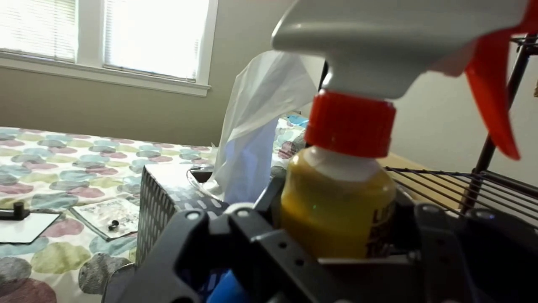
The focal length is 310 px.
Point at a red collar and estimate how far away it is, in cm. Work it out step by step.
Pixel: (349, 124)
Edges: (310, 118), (391, 132)
Apparent size = √((391 − 310)² + (132 − 118)²) = 82 px
True size ≈ 3.2 cm
Distance from the camera = focal length × true size ÷ apparent size = 310 × 3.2 ÷ 82 = 12.1 cm
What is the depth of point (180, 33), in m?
2.720
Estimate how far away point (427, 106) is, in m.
1.437
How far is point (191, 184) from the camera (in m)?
0.256
